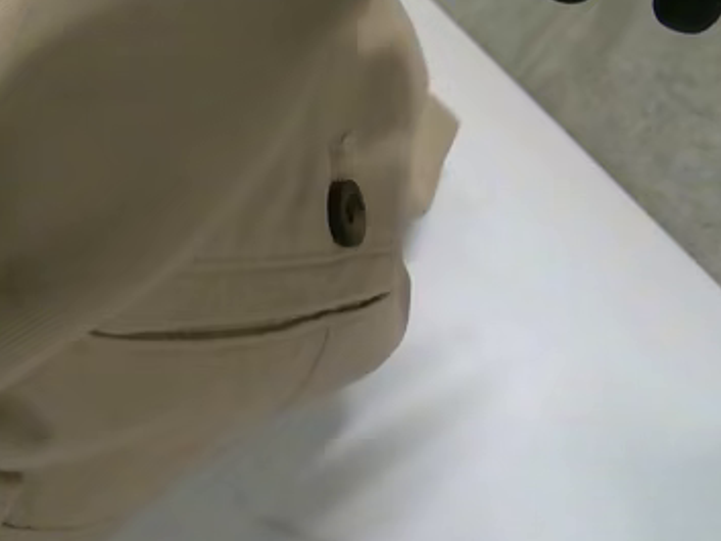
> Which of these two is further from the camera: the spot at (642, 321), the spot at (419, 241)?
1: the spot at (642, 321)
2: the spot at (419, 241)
1
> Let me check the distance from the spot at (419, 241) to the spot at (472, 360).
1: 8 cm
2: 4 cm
1
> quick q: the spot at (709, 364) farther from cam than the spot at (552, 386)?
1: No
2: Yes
2
